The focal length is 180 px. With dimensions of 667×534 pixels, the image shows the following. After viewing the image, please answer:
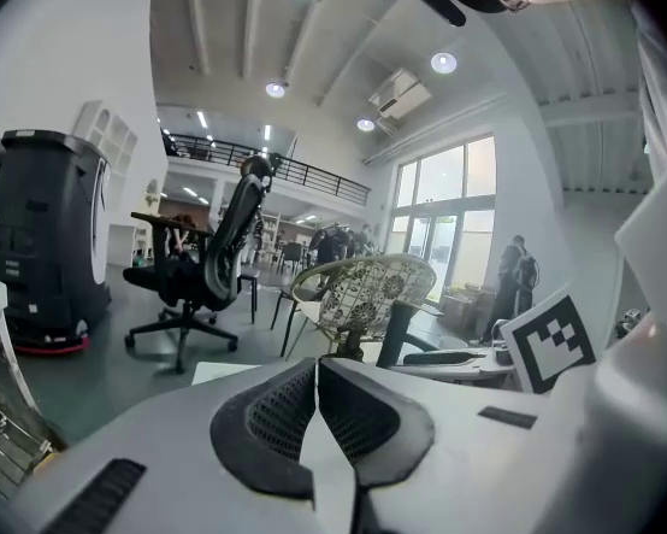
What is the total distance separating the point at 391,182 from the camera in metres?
5.72

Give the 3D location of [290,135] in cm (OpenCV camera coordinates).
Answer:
(-129.0, -425.4, 503.9)

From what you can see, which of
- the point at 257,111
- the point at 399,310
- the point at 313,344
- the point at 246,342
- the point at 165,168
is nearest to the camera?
the point at 399,310

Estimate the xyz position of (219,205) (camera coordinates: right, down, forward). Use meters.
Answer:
(-3.384, -1.882, 4.715)

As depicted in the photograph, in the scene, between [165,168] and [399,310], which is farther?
[165,168]

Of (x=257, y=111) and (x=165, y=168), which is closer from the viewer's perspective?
(x=165, y=168)

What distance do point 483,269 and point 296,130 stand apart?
249.35 inches

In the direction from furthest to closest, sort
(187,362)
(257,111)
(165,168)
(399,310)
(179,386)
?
(257,111) > (165,168) > (187,362) > (179,386) > (399,310)

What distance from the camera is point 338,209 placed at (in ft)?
20.56

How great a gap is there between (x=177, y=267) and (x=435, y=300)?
4.93 meters

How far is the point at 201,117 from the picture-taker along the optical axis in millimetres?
3696

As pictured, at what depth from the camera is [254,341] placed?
114.2 cm

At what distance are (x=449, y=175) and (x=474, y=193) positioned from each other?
974 millimetres

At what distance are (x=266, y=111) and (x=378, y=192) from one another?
4.54 metres

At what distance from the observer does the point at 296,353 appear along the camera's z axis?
3.768ft

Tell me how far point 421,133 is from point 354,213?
3462 millimetres

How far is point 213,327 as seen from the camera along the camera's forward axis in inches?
37.05

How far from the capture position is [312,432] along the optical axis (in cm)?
19.4

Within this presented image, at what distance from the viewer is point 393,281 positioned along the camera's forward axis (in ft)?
1.63

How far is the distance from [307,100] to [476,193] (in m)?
5.49

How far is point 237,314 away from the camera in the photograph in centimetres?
149.3

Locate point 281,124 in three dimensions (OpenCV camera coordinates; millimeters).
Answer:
(-1534, -4466, 4707)

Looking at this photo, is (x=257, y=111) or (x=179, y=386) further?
(x=257, y=111)
